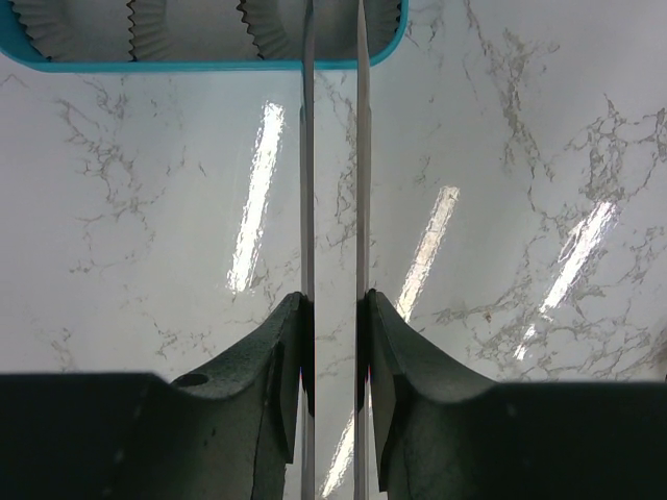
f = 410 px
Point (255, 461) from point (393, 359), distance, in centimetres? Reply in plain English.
About 3.5 centimeters, straight-line.

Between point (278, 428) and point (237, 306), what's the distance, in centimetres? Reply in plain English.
Estimated: 21.9 centimeters.

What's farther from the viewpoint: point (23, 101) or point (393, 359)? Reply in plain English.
Point (23, 101) sits farther back.

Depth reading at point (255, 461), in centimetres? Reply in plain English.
Depth: 6.3 centimeters.

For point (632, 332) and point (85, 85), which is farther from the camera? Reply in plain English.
Point (632, 332) is the farther one.

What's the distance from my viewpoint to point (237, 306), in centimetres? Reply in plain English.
About 29.3 centimeters.

